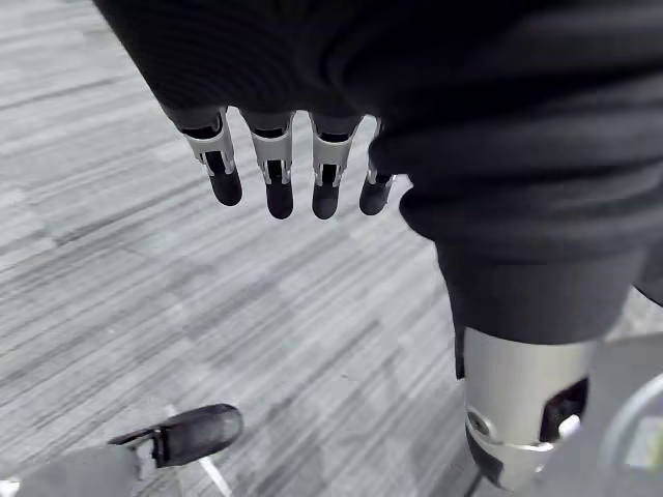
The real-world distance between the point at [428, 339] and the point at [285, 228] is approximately 36.3 centimetres.
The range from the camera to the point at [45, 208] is 50.4 centimetres.
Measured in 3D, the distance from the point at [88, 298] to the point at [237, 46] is 56.1 centimetres.
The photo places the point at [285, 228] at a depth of 62.7 centimetres.
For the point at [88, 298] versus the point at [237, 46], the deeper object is the point at [88, 298].
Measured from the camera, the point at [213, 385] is 48.6 centimetres away.
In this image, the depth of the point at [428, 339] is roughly 62.7 centimetres.
